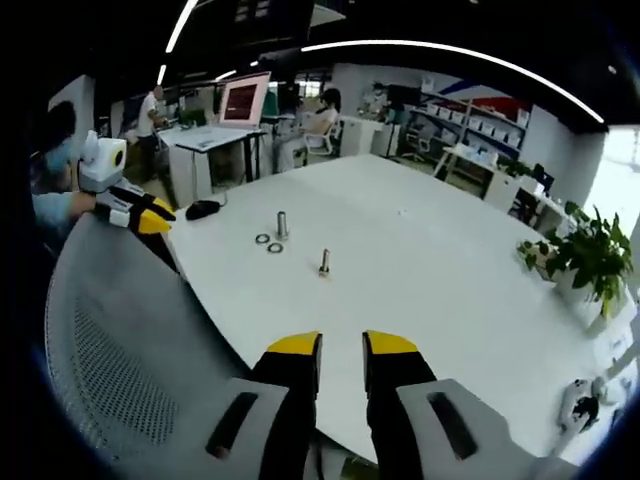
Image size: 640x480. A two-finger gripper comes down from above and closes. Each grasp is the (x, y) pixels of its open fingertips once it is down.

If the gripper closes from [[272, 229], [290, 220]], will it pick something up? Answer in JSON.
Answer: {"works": true}

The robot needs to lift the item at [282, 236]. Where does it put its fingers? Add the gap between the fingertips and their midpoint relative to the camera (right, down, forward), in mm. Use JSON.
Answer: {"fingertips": [[270, 225], [293, 224]], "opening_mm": 54, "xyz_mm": [-122, -30, 468]}

